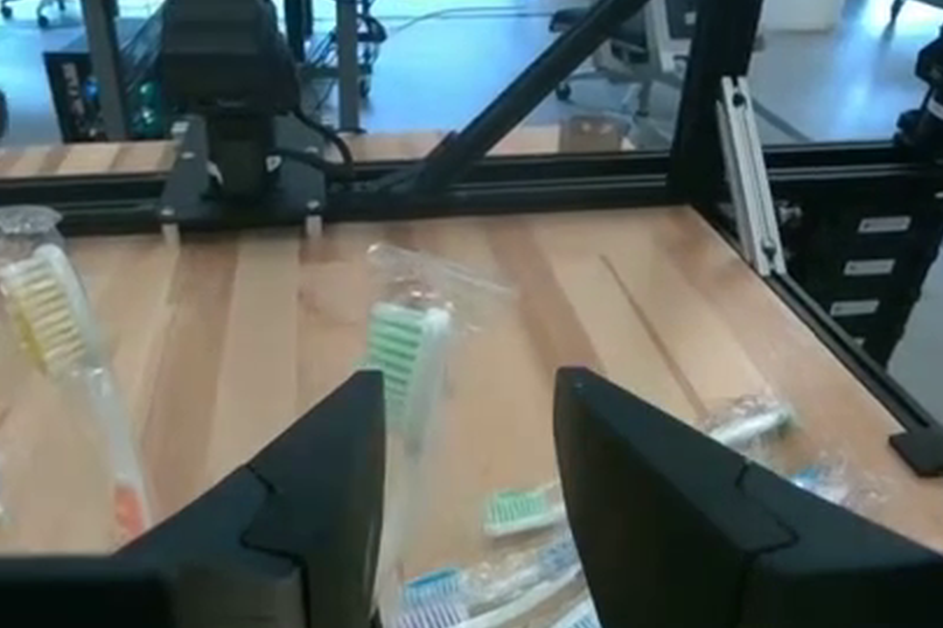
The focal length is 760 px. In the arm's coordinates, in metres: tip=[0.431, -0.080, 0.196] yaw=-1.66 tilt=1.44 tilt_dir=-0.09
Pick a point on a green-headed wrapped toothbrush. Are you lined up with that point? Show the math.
Green-headed wrapped toothbrush: at (404, 358)
Spot straight below the gripper: below the picture
Error right in the picture ≈ -0.011 m
Error up in the picture ≈ 0.034 m
Picture right, in the arm's axes = (cos(yaw), sin(yaw)) = (cos(-1.66), sin(-1.66)) = (-0.089, -0.996)
Picture up, in the arm's axes = (-sin(yaw), cos(yaw)) = (0.996, -0.089)
Move = error right · picture right + error up · picture up = -0.011 · (-0.089, -0.996) + 0.034 · (0.996, -0.089) = (0.035, 0.008) m
New position = tip + move = (0.431, -0.080) + (0.035, 0.008) = (0.466, -0.072) m
Length of the move = √(0.035² + 0.008²) = 0.036 m
Lined up (within 0.02 m)? 0.036 ≥ 0.02, so no
